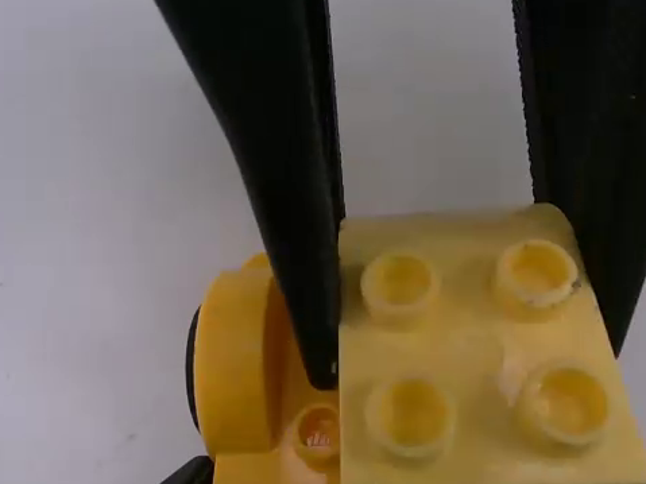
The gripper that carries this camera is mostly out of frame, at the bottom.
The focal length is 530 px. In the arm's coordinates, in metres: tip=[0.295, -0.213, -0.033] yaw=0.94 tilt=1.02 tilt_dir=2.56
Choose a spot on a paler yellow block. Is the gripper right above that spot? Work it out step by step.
Paler yellow block: at (486, 402)
Where the gripper would land: (385, 483)
Gap right in the image ≈ 0.015 m
Gap up in the image ≈ 0.000 m
Image right, in the arm's axes = (cos(yaw), sin(yaw)) = (cos(0.94), sin(0.94)) = (0.590, 0.808)
Image up, in the arm's axes = (-sin(yaw), cos(yaw)) = (-0.808, 0.590)
Move = gap right * image right + gap up * image up = 0.015 * (0.590, 0.808) + 0.000 * (-0.808, 0.590) = (0.009, 0.012) m
Target = tip + move = (0.295, -0.213) + (0.009, 0.012) = (0.304, -0.201) m
Length of the move = sqrt(0.009^2 + 0.012^2) = 0.015 m
Lined up (within 0.02 m)? 0.015 < 0.02, so yes
